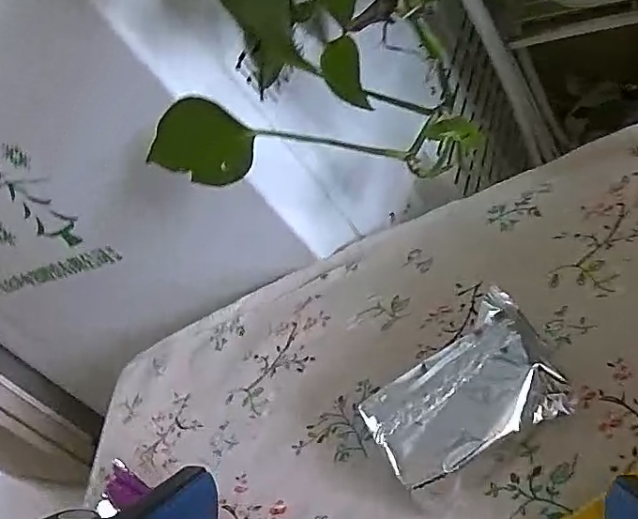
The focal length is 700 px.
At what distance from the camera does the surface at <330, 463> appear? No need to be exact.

325 mm

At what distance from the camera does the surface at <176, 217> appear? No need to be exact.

435 mm

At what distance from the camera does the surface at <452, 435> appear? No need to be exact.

267 mm

